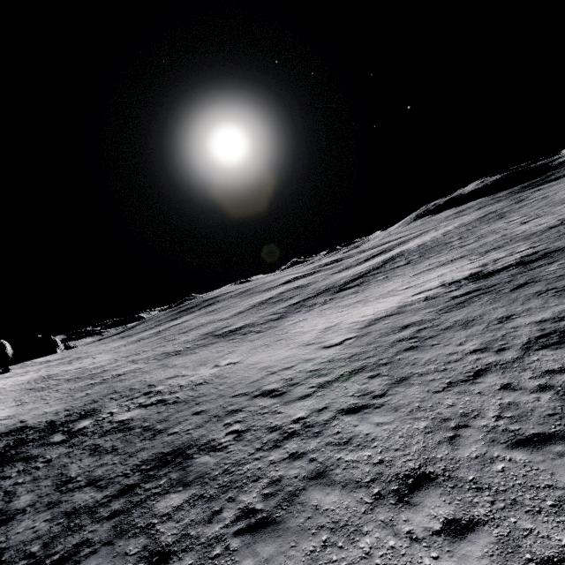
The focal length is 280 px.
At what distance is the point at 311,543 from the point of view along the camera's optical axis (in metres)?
5.23

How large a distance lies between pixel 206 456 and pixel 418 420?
6826 mm

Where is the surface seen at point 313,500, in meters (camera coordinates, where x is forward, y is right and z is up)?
(6.12, 0.68, -4.71)

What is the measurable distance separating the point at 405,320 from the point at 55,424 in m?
23.2

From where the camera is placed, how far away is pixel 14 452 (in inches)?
639

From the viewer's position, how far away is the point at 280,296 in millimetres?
46312

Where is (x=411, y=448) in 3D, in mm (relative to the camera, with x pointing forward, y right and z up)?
(6402, 2931, -3751)

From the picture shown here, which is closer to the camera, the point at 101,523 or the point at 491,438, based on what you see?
the point at 491,438

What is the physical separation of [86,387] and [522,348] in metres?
31.5

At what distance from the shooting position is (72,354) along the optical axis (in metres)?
69.8

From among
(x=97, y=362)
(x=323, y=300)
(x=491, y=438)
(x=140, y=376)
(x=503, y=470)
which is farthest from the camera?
(x=97, y=362)

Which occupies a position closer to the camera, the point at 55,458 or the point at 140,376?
the point at 55,458

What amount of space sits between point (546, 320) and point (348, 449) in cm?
805

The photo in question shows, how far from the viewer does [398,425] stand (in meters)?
7.27

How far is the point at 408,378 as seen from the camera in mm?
9273

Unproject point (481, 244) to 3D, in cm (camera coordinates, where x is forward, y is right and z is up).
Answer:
(2441, 1720, 324)

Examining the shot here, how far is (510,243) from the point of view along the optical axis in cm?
2128

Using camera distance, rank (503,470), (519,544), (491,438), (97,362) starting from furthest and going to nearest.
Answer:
(97,362)
(491,438)
(503,470)
(519,544)

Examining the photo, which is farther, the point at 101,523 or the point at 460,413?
the point at 101,523

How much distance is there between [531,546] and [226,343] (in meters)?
23.9

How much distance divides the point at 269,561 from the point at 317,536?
0.97m

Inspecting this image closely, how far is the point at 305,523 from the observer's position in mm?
5648

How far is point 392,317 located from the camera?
1627 cm
